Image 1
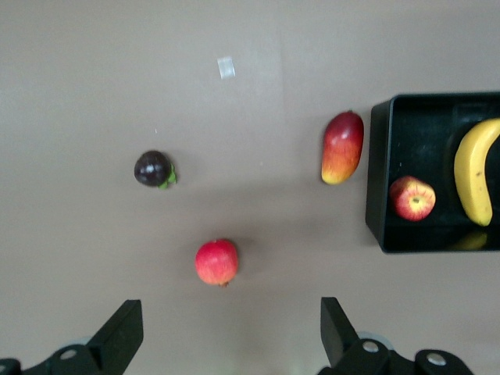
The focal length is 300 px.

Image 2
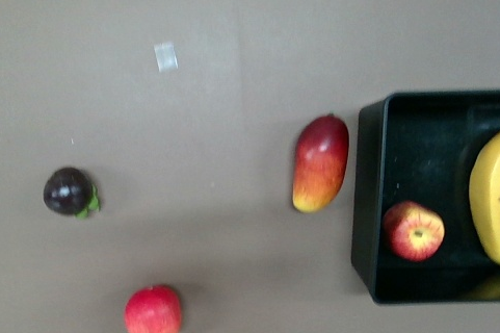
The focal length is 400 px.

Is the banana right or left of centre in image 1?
Right
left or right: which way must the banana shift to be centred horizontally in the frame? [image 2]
Left
